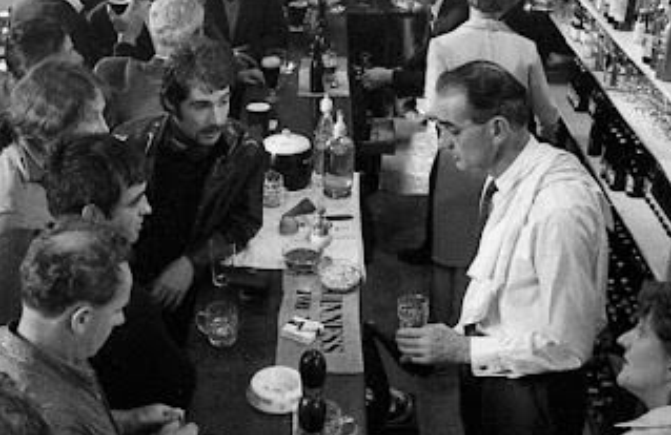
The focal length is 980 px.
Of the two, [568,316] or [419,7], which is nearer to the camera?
[568,316]

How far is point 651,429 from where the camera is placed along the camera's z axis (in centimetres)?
212

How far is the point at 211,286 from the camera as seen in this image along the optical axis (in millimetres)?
3257

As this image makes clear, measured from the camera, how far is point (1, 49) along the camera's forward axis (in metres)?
6.23

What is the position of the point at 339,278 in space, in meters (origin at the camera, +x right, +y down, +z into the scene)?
(0.01, 0.20, 3.24)

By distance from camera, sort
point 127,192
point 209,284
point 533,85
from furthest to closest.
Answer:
point 533,85 > point 209,284 > point 127,192

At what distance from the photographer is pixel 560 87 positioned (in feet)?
22.2

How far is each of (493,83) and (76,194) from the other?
1172 millimetres

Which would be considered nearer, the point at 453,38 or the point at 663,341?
the point at 663,341

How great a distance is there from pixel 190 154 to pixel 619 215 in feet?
8.28

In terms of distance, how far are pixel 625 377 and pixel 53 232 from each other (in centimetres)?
133

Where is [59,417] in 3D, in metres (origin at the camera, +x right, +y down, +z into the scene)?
(-0.56, 0.41, 1.96)

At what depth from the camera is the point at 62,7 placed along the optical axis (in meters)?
4.31

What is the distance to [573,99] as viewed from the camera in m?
6.39

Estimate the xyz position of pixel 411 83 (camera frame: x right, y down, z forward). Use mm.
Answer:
(445, -805, 5993)

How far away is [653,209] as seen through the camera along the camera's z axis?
4596 millimetres

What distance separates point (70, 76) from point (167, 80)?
1.43ft

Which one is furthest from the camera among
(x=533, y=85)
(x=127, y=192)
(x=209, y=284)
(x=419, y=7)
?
(x=419, y=7)

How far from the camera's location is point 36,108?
2.79 m

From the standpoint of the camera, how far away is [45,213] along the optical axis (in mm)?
2965

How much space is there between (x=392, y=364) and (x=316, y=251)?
5.04 ft

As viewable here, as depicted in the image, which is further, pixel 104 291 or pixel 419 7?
pixel 419 7

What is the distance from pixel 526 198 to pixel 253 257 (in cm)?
101
